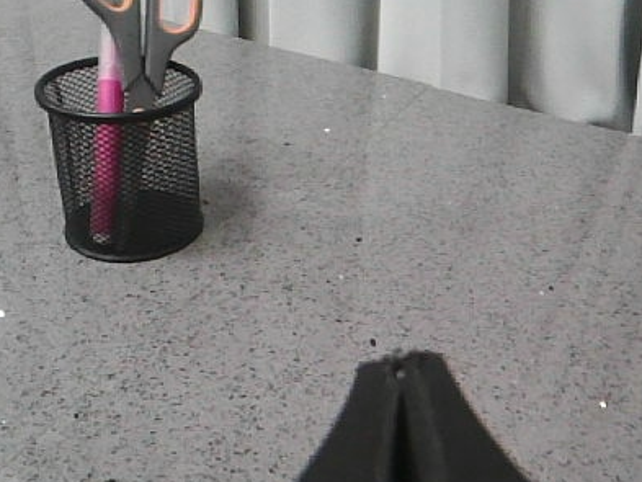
### I want to know how far the bin at pixel column 121, row 159 is from the camera. A rough figure will do.
46 cm

### what depth is the point at column 276, row 469 at
A rough figure will do.
36 cm

### In this picture, how far from the camera is the point at column 487, row 391? A rough figure will do.
40 cm

### Is the point at column 348, row 131 at a shallower depth than the point at column 226, row 237? (yes/no)
no

### Along the viewing direction, how far away is the point at column 270, row 440? A rough figure will do.
37 cm

### Estimate, in the real 3D scene, the distance from the point at column 613, row 428 to the bin at pixel column 121, row 159. A rough figure will do.
30 cm

### Please compute the straight-line distance between the point at column 226, row 237 and the point at column 270, row 440. A rough figure will do.
17 cm

### Give me the depth of the point at column 613, row 428. A rough figure will do.
38 cm

